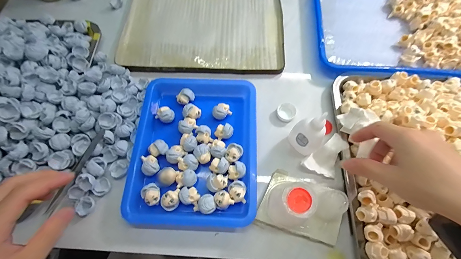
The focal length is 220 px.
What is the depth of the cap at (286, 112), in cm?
35.6
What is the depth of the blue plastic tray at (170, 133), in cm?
32.5
